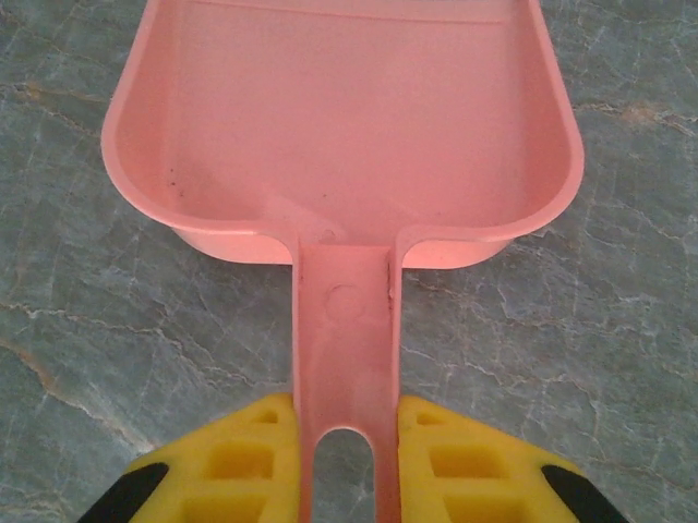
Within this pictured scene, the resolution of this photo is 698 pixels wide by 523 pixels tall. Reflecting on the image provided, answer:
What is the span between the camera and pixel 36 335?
0.531ft

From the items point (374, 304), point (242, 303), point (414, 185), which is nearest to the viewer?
point (374, 304)

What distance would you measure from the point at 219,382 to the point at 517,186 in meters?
0.13

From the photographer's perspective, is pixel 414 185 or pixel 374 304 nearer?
pixel 374 304

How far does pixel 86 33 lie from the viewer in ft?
0.63

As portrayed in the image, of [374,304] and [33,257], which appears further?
[33,257]

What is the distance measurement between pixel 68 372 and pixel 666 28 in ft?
0.99

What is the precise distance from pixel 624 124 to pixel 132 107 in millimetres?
198

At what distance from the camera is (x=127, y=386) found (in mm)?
159

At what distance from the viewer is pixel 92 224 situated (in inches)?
6.77

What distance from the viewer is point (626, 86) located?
7.60 inches

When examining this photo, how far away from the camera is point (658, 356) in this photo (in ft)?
0.55

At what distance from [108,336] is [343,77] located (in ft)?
0.43

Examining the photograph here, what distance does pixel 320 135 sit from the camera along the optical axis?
0.15 metres

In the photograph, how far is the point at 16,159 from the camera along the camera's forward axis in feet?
0.58

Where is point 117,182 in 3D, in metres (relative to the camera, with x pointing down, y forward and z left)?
(-0.020, 0.111, 0.062)

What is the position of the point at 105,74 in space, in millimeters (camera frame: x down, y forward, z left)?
(-81, 187, 110)

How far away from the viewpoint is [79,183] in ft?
0.58

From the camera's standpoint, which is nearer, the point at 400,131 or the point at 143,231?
the point at 400,131

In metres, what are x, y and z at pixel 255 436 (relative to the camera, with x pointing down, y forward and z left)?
(0.030, 0.072, 0.017)

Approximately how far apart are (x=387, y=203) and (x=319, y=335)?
0.06 meters

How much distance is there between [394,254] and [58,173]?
156 mm

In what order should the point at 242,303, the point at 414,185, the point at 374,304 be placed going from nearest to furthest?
1. the point at 374,304
2. the point at 414,185
3. the point at 242,303
